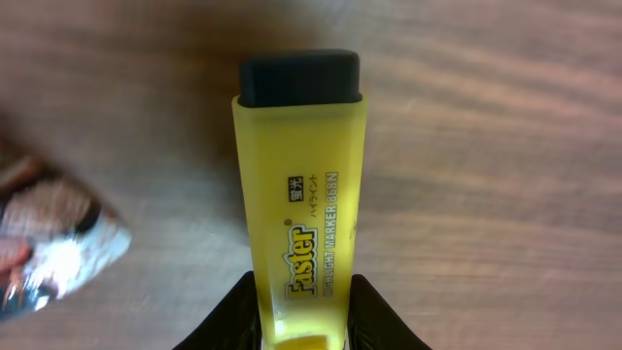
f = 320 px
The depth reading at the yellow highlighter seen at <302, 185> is 0.06 meters.
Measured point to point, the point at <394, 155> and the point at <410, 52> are 0.03 meters apart.
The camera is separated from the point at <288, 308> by 0.08 meters.
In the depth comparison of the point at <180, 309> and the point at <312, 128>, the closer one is the point at <312, 128>.
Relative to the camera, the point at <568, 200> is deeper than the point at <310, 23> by 0.04 meters.
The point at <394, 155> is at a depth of 0.10 meters.
